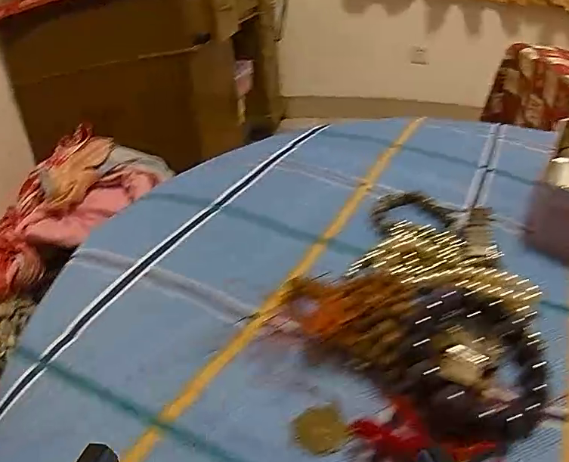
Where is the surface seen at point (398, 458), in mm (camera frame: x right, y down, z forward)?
(44, 84, 157)

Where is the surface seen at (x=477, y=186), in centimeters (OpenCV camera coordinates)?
(14.9, -4.0, 34.1)

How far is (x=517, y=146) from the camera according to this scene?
0.408 metres

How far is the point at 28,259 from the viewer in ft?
3.214

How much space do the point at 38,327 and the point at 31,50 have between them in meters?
1.202

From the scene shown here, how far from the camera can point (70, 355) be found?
204mm

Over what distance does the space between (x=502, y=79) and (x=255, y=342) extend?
1427 mm

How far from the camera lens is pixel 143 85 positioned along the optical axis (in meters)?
1.147

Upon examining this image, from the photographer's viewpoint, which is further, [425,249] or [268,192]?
[268,192]

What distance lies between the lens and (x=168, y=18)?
1043 mm

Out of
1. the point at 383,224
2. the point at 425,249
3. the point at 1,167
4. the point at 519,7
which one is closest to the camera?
the point at 425,249

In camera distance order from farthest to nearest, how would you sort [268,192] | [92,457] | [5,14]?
[5,14] → [268,192] → [92,457]

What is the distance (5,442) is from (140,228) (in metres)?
0.168

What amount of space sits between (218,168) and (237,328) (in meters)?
0.180

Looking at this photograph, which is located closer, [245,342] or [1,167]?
[245,342]

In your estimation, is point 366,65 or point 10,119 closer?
point 10,119

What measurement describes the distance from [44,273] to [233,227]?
3.025 feet

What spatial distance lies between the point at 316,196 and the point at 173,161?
3.320ft

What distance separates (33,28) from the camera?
1.070m

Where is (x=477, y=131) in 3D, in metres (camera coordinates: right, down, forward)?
(0.190, -0.106, 0.432)

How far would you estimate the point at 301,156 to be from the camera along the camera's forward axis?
1.252 ft

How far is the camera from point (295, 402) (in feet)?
0.598

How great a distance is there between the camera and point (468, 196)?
0.328 metres
